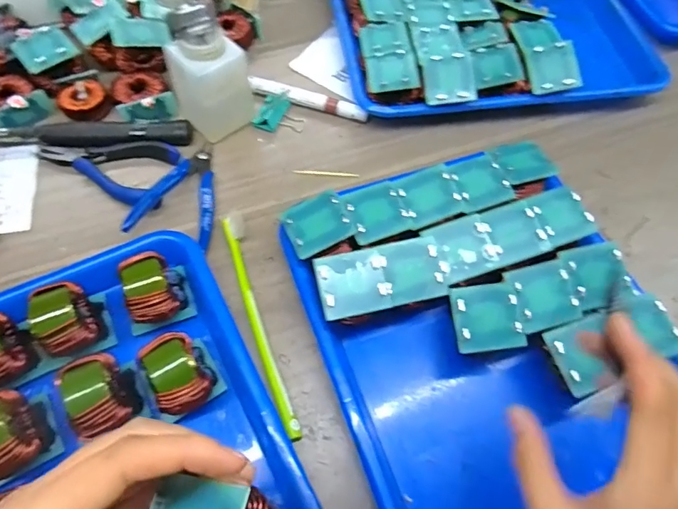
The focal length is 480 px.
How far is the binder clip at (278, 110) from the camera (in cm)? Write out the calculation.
Edges: (252, 120), (304, 120)
Physical span parallel to the image plane ≈ 5.1 cm
Apparent span = 304 - 252 = 52 px
Depth = focal length * physical span / apparent span = 480 * 5.1 / 52 = 47.1 cm
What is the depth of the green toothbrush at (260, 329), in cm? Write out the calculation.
Edges: (225, 217), (294, 440)
Physical span parallel to the image plane ≈ 18.0 cm
Apparent span = sqrt((294 - 225)^2 + (440 - 217)^2) = 233 px
Depth = focal length * physical span / apparent span = 480 * 18.0 / 233 = 37.1 cm
